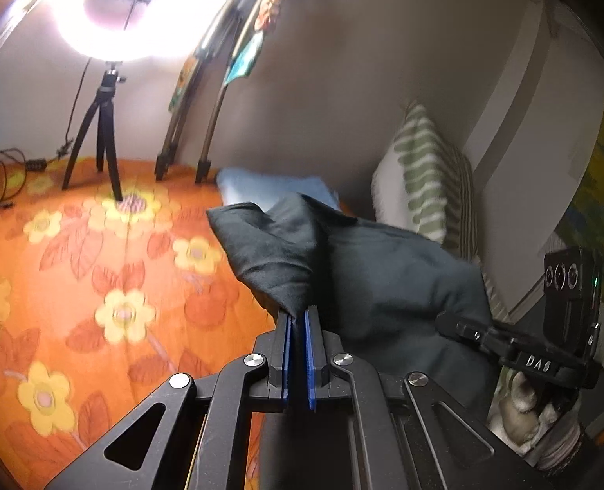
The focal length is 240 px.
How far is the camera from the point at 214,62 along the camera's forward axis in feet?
1.105

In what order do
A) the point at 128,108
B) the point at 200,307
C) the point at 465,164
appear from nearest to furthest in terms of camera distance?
the point at 200,307
the point at 128,108
the point at 465,164

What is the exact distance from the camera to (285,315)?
113mm

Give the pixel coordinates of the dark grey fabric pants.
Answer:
(373, 288)

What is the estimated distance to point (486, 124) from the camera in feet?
2.584

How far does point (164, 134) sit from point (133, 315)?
1.310 ft

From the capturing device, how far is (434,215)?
579 mm

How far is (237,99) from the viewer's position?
0.441 metres

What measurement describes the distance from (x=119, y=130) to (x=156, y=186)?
175mm

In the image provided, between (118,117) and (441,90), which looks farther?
(441,90)

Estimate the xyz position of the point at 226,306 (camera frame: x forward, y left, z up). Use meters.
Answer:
(0.271, 0.090, -0.073)

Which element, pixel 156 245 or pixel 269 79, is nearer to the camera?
pixel 156 245

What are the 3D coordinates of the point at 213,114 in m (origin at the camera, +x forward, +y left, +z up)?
(0.373, 0.162, 0.240)

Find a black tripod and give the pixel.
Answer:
(100,123)

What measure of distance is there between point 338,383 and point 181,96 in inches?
17.95

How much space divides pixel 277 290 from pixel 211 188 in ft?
1.347

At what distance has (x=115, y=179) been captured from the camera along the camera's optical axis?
0.938 feet

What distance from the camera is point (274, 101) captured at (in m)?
0.482

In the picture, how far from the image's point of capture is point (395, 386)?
0.066 m

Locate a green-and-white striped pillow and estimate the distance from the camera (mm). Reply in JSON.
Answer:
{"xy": [424, 174], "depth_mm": 604}
